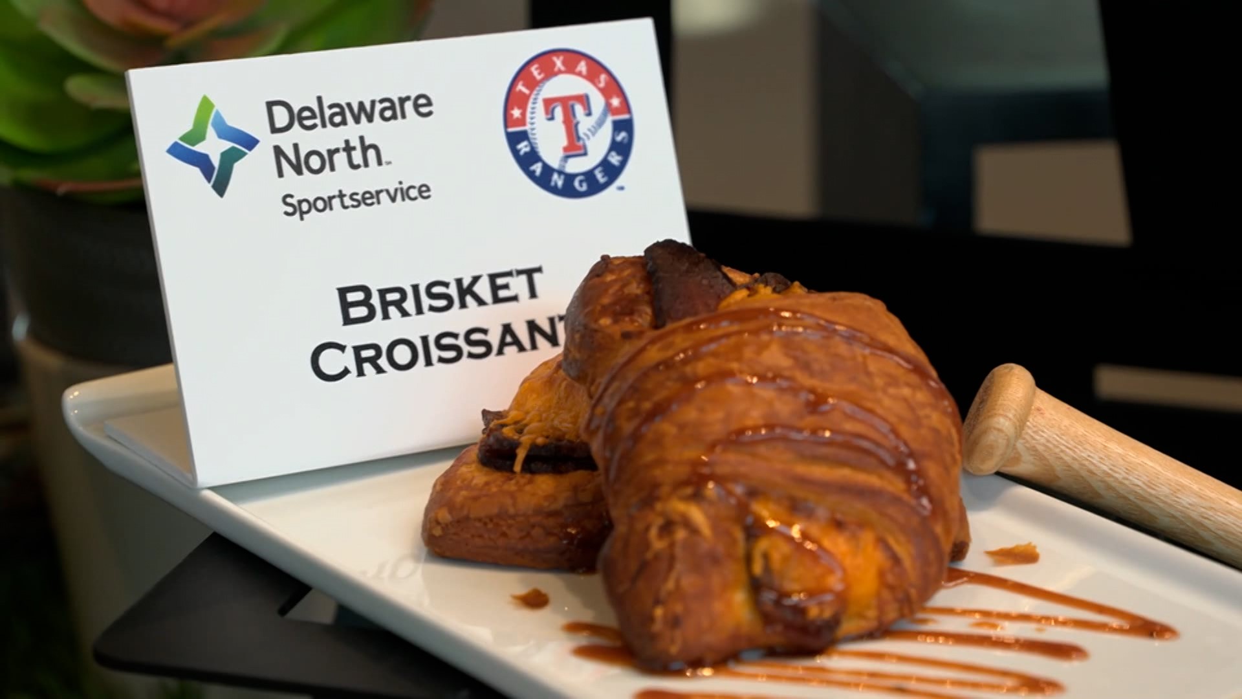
Prompt: is point <251, 477> behind the brisket croissant sandwich seen at <753, 458> depth-wise
(Y/N)
Response: Y

Prompt: From where this photo was taken, how far away is point <359, 139>? Answer in a sentence.
Response: That's 27.0 inches.

Prompt: What's the range from the camera to point <541, 392>? Answer in a sentence.
Response: I'd say 25.2 inches.

